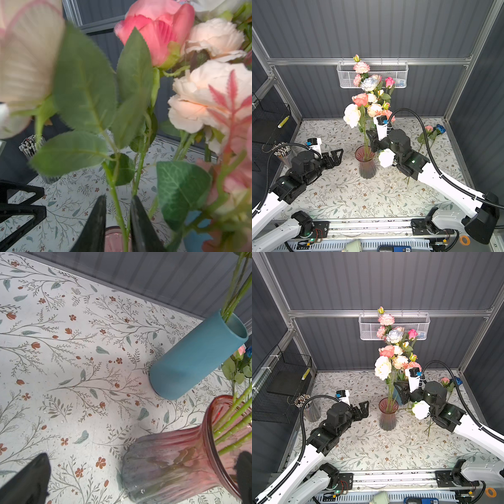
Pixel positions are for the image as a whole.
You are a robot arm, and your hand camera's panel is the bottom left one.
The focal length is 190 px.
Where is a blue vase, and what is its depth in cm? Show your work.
Position in the image: (194, 358)
Opposite edges: (155, 391), (239, 318)
Size in pixels = √((239 − 155)² + (391 − 318)²) = 111 px
Real size ≈ 22.3 cm
Distance = focal length × real size ÷ size in pixels = 190 × 22.3 ÷ 111 = 38.2 cm
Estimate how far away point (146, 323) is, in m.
0.56
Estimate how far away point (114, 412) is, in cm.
37.2
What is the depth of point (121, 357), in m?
0.45
